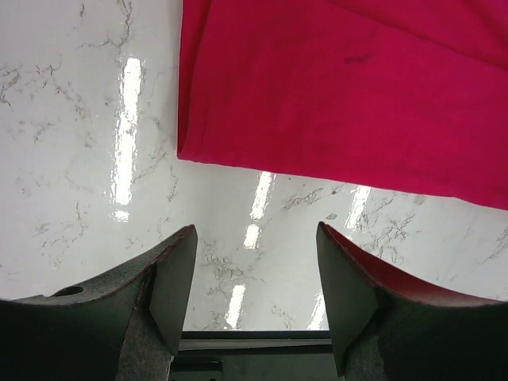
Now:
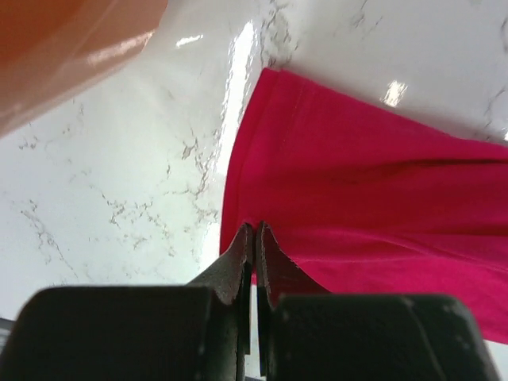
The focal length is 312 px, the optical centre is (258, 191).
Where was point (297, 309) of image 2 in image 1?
on the gripper
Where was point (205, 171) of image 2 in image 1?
[130, 11]
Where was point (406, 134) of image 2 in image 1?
out of view
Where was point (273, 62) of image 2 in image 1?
out of view
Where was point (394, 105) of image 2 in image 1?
out of view
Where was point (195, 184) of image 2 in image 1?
[117, 31]
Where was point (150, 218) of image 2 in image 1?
[58, 89]
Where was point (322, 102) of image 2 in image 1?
out of view
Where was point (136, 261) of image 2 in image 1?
[38, 165]
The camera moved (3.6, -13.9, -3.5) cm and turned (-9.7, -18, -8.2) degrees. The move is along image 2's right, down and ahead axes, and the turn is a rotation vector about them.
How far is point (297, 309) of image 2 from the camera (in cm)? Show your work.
Match in image 1: it moves with the camera, so can't triangulate
Estimated depth ≈ 3.2 cm
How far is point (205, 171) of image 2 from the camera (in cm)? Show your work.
Match in image 1: (130, 11)
Lens distortion: small
With the camera's turn undone = (130, 11) rotated by (9.7, 18, 8.2) degrees = (257, -63)
Disparity in y = -63 - 171 = -234 px
Pixels from centre = -63 - 191 = -254 px
Depth = (focal length · move down - pixels from centre · move ahead) / disparity = (312 · (-13.9) - (-254) · (-3.5)) / (-234) = (-4336.8 - 889) / (-234) = -5225.8 / (-234) = 22.3 cm
